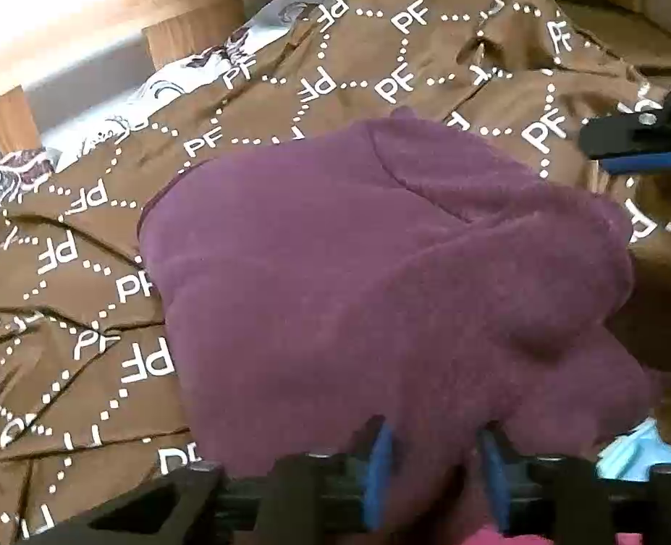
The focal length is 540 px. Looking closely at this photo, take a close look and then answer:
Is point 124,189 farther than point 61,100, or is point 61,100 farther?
point 61,100

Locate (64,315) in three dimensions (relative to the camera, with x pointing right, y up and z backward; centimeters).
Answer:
(-17.9, -2.5, -32.2)

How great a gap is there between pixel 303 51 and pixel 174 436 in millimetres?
330

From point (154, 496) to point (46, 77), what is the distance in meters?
0.55

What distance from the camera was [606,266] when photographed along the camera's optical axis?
0.543 ft

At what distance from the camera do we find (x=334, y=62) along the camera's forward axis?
0.43 m

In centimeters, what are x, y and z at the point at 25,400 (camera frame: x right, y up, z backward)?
(-19.3, -7.3, -28.6)

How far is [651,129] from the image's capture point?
6.99 inches

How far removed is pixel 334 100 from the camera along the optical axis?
0.42 meters

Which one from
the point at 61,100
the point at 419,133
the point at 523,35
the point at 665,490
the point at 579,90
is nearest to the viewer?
the point at 665,490

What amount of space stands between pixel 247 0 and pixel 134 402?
47.7cm

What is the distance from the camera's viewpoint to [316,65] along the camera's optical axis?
438mm

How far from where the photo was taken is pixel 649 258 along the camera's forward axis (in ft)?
0.85

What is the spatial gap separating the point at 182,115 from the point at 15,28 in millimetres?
283

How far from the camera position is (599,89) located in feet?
1.05

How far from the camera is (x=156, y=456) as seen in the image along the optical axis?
0.26m

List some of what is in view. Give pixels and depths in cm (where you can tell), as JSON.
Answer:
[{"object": "purple garment", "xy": [386, 281]}, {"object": "brown bedspread", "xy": [30, 311], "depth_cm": 33.2}]

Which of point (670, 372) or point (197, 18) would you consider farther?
point (197, 18)
